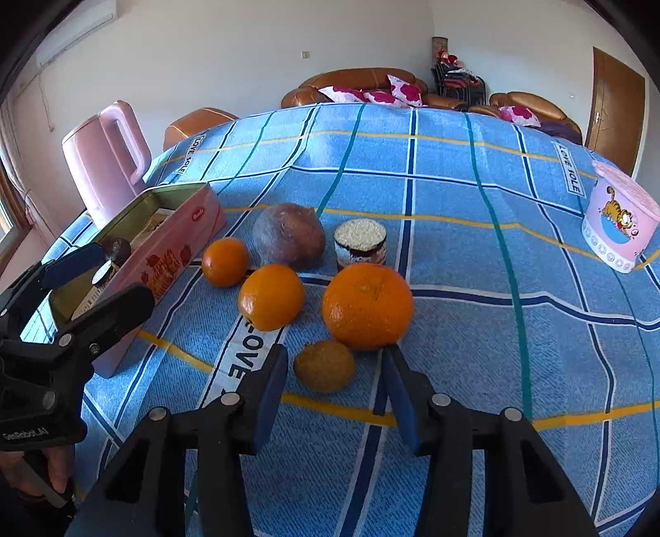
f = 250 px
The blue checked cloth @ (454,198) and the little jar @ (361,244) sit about 13.2 cm from each other.
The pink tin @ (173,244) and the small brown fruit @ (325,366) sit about 16.6 cm from each other.
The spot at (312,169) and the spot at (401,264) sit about 17.6 cm from each other.
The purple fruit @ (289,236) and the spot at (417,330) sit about 9.1 cm from each other.
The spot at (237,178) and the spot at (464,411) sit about 35.0 cm from each other.
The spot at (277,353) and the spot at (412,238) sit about 13.2 cm from each other.
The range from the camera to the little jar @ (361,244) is 14.5 cm.
